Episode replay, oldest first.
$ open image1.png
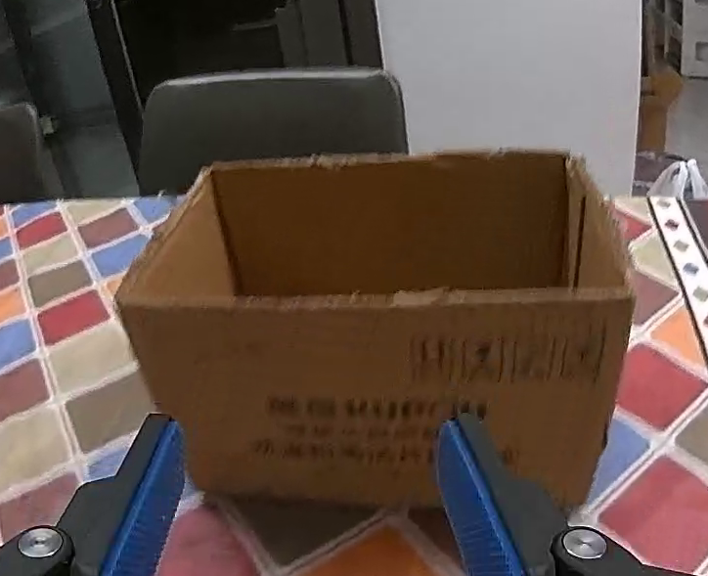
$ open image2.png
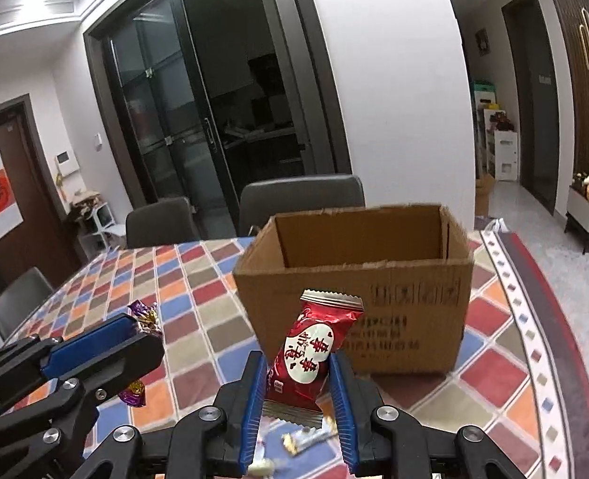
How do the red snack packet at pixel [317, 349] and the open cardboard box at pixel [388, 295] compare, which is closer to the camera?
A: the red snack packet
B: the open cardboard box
A: the red snack packet
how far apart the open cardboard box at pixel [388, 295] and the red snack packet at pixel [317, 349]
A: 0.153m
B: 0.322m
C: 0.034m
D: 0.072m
A: 0.153m
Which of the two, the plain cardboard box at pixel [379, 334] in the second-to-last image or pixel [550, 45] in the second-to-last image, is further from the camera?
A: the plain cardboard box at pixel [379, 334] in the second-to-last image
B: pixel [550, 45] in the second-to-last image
B: pixel [550, 45] in the second-to-last image
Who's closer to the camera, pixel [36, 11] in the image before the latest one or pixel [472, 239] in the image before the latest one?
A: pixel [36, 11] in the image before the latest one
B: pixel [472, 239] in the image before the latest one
B: pixel [472, 239] in the image before the latest one
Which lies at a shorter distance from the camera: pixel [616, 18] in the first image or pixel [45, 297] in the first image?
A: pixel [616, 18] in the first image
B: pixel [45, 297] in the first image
B: pixel [45, 297] in the first image
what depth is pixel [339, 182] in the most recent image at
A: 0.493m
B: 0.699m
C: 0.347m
B: 0.699m
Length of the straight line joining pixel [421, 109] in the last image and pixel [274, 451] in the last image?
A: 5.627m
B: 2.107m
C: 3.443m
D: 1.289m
D: 1.289m
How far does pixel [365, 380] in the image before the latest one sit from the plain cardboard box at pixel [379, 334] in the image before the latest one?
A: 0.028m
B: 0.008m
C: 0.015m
A: 0.028m
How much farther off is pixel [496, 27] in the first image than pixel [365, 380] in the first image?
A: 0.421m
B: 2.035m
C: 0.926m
C: 0.926m
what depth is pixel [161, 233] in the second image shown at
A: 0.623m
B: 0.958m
B: 0.958m
